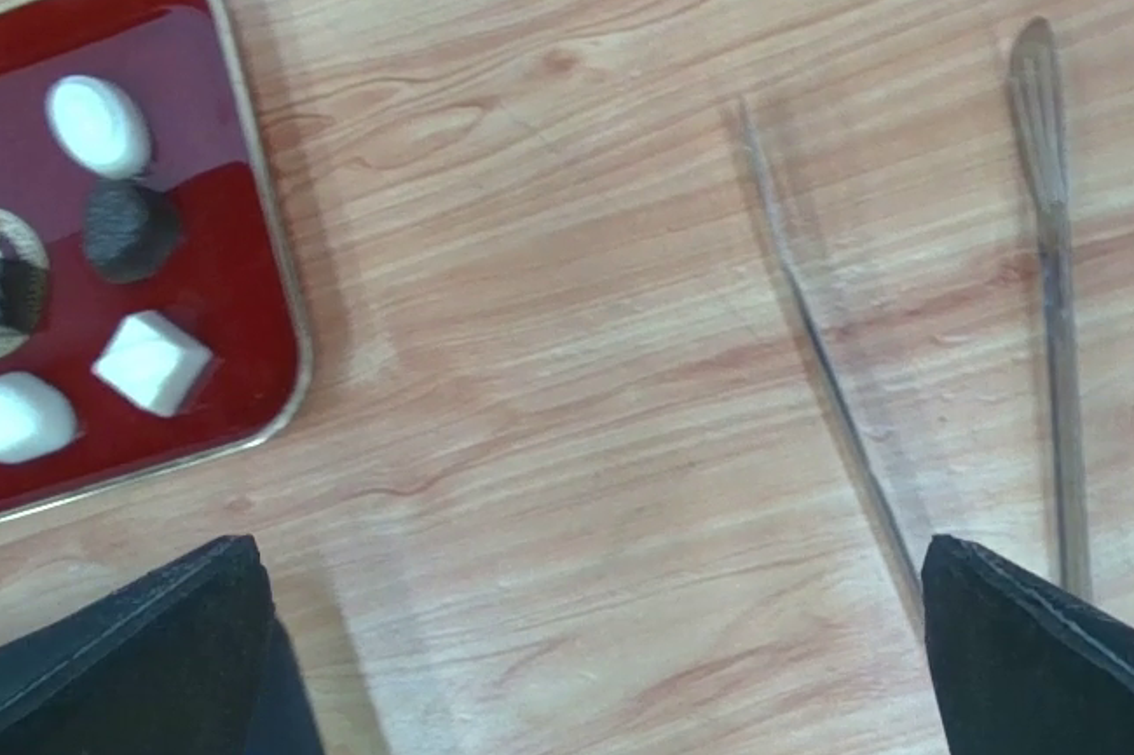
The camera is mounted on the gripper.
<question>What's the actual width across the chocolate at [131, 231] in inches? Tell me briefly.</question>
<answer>The chocolate at [131, 231]: about 1.2 inches.</answer>
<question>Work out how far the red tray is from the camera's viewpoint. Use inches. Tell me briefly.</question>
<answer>15.2 inches, roughly.</answer>
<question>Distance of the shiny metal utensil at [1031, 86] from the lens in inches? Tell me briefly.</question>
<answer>The shiny metal utensil at [1031, 86] sits about 13.8 inches away.</answer>
